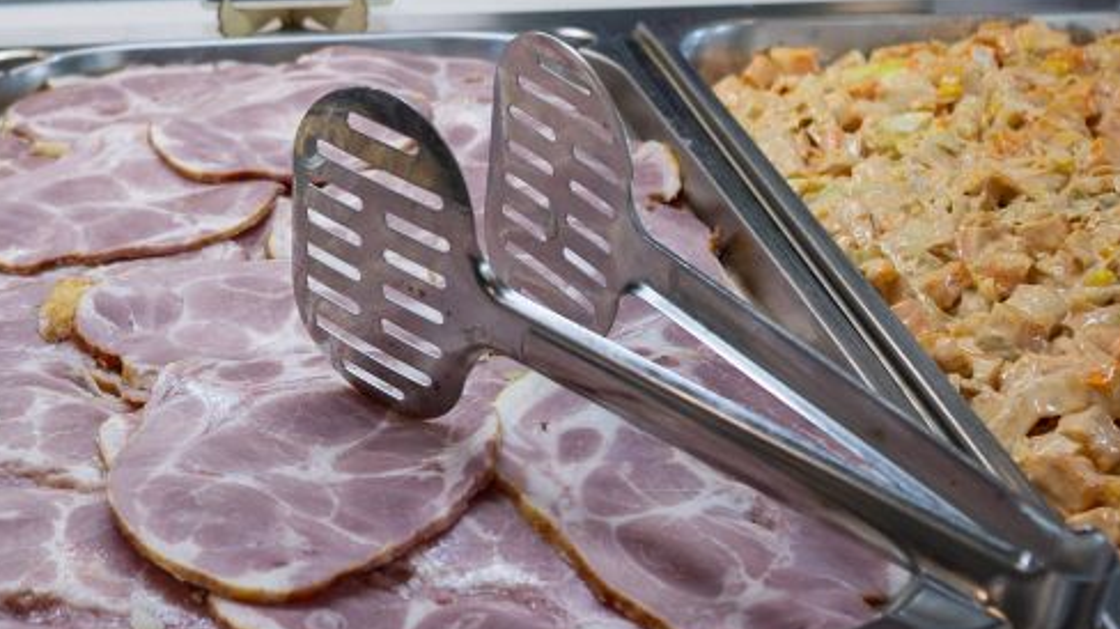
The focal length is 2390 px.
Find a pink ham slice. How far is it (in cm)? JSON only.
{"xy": [28, 607], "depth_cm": 62.9}
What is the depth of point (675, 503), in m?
0.648
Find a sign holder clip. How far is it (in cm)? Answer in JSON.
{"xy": [292, 19], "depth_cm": 98.3}
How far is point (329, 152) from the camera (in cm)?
66.6
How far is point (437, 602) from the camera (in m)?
0.624
